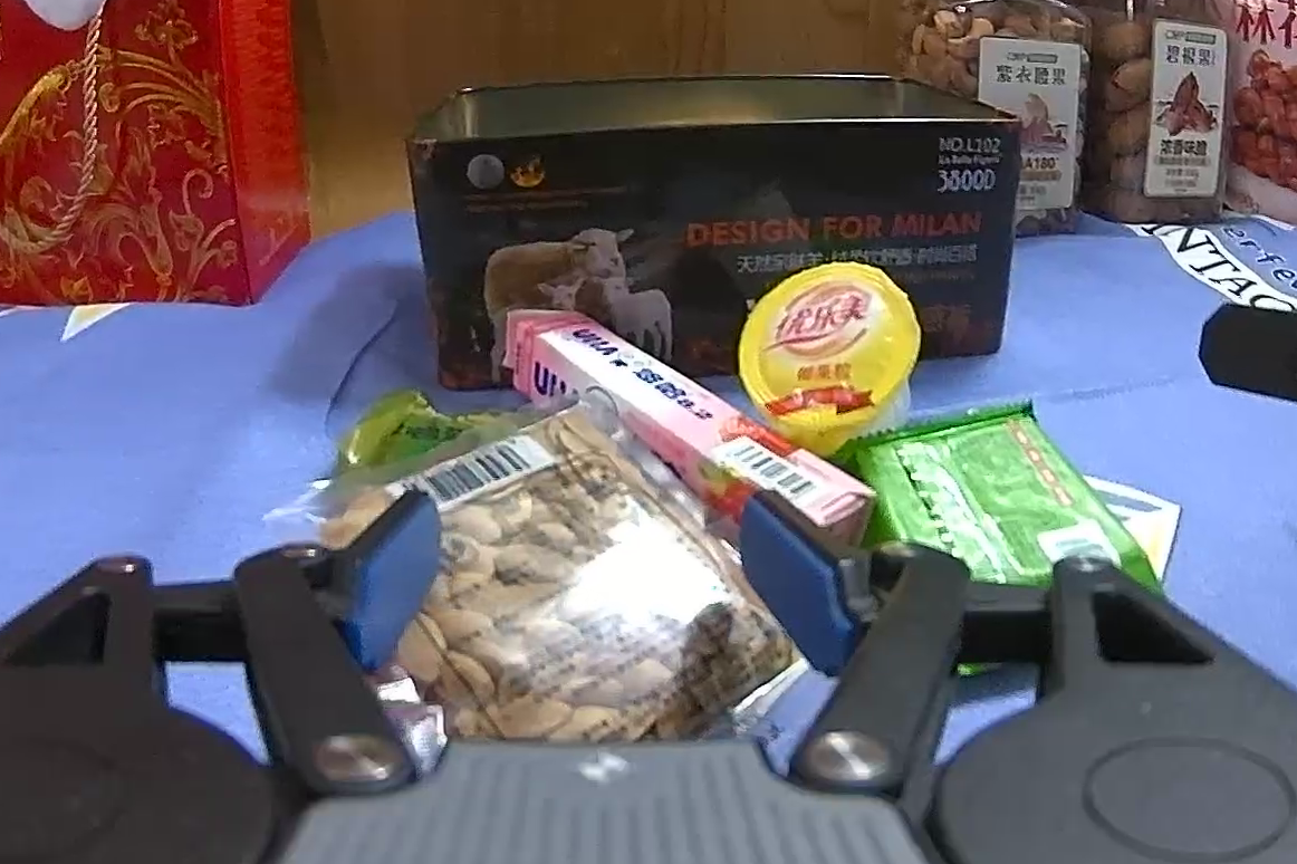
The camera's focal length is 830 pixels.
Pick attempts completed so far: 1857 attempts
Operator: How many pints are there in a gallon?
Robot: 8 pints
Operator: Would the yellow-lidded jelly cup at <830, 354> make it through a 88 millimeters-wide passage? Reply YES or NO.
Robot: YES.
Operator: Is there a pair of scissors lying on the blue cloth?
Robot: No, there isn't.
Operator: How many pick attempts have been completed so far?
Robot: So far, 1857 pick attempts have been completed.
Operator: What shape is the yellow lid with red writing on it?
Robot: The yellow lid is round.
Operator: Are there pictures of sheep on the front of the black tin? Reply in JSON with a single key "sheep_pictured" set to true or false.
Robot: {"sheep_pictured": true}
